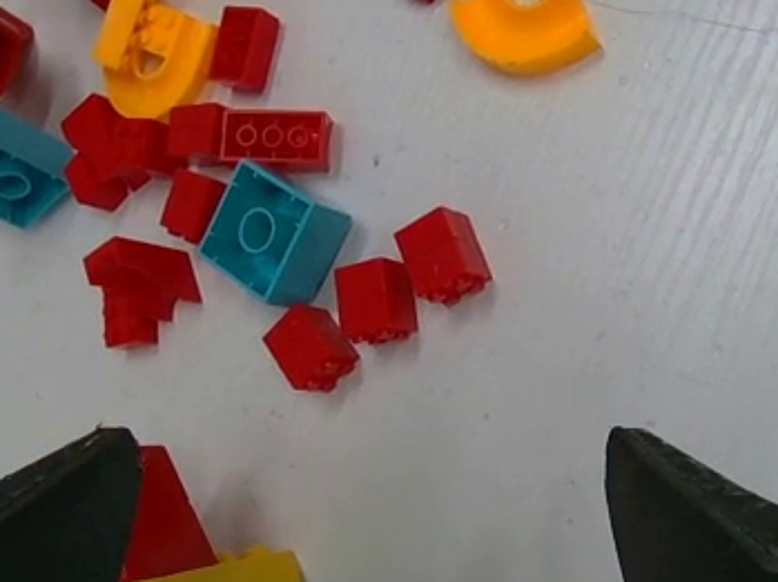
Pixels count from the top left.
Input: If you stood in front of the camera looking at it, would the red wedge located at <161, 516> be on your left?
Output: no
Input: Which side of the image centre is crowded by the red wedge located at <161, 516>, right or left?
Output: left
